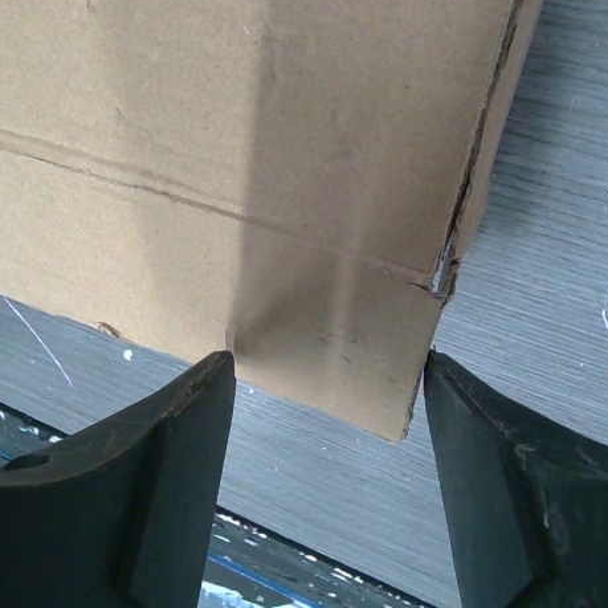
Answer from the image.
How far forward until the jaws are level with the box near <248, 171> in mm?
21 millimeters
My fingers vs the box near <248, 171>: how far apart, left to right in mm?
left 18 millimeters
